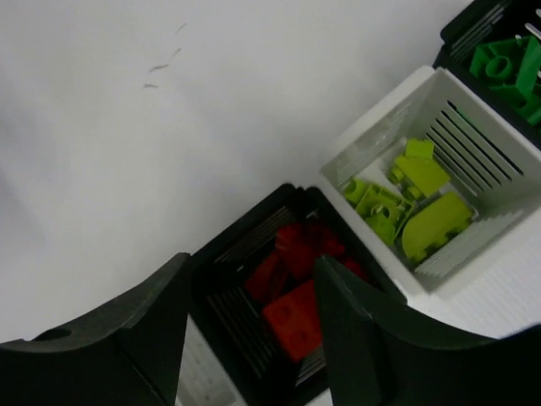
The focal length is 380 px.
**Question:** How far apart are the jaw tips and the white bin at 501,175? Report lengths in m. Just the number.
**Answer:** 0.142

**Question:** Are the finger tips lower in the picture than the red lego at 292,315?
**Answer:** no

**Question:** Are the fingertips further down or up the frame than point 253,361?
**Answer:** up

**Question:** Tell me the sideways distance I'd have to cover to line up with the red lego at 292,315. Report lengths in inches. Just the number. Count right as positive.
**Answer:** 0.8

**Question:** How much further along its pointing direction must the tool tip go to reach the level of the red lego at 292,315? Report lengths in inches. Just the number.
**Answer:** 0.3

